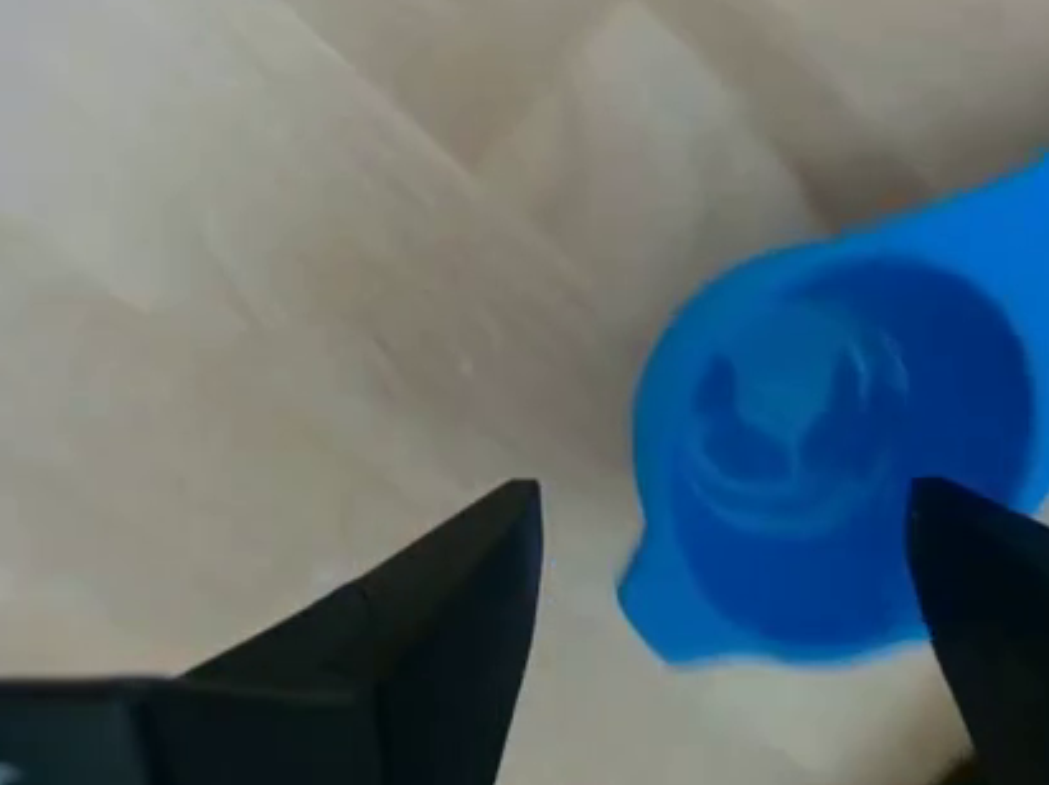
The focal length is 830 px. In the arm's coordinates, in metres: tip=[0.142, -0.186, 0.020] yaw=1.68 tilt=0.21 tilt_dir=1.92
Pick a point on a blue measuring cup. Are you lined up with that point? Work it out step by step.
Blue measuring cup: pixel (844, 440)
Spot straight below the gripper: (679, 444)
Error right in the picture ≈ 0.028 m
Error up in the picture ≈ -0.002 m
Picture right, in the arm's axes = (cos(yaw), sin(yaw)) = (cos(1.68), sin(1.68)) = (-0.109, 0.994)
Picture up, in the arm's axes = (-sin(yaw), cos(yaw)) = (-0.994, -0.109)
Move = error right × picture right + error up × picture up = 0.028 × (-0.109, 0.994) + (-0.002) × (-0.994, -0.109) = (-0.001, 0.028) m
New position = tip + move = (0.142, -0.186) + (-0.001, 0.028) = (0.141, -0.158) m
Length of the move = √((-0.001)² + 0.028²) = 0.028 m
Lined up (within 0.02 m)? 0.028 ≥ 0.02, so no
